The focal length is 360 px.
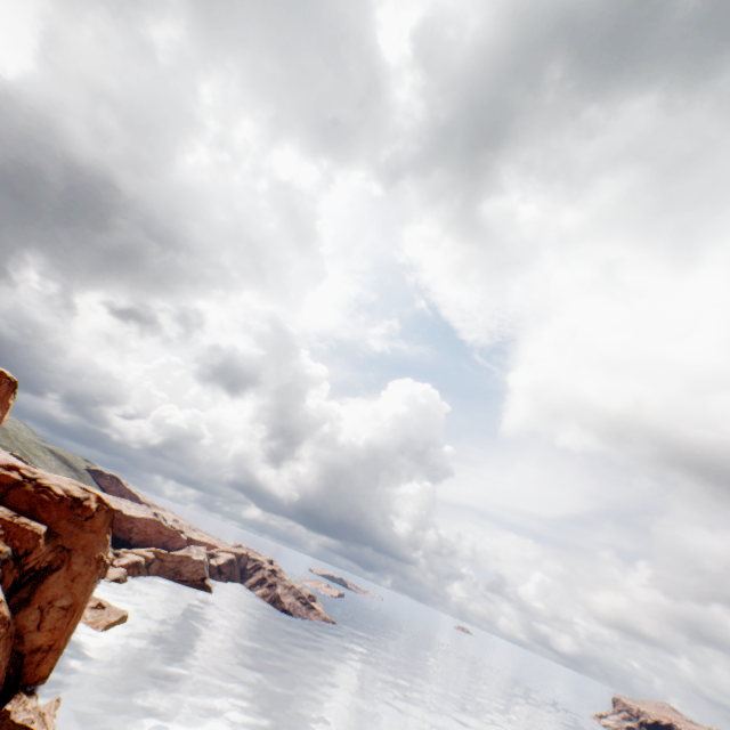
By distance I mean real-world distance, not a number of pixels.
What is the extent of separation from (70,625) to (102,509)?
1306 cm

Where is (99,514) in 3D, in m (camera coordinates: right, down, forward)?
(-35.78, 20.24, 49.25)

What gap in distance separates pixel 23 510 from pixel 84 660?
81.2 ft

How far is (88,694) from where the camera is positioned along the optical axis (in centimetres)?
4325

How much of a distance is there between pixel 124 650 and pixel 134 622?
1323cm

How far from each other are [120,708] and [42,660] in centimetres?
1048

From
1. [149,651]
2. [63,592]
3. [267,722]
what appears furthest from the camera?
[149,651]

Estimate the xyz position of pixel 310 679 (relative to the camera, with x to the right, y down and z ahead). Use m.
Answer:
(-11.06, 64.14, 74.50)

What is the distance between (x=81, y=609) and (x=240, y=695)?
94.6 ft

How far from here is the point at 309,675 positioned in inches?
2992

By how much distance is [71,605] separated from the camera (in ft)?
144

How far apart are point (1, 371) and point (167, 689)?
155 feet

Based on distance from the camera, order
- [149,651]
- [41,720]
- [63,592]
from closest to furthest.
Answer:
[41,720]
[63,592]
[149,651]

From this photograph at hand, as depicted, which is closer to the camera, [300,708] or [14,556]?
[14,556]

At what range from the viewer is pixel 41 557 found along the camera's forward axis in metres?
40.2

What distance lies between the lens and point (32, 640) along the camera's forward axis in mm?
39875

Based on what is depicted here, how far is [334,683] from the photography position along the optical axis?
77125mm

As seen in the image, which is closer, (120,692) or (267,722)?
(120,692)

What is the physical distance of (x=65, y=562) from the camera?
44.0 m

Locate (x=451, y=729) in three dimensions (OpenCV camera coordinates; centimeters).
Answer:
(1842, 7794, 7806)

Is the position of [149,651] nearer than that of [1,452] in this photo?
No

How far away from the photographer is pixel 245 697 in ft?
187

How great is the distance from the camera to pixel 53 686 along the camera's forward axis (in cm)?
4216
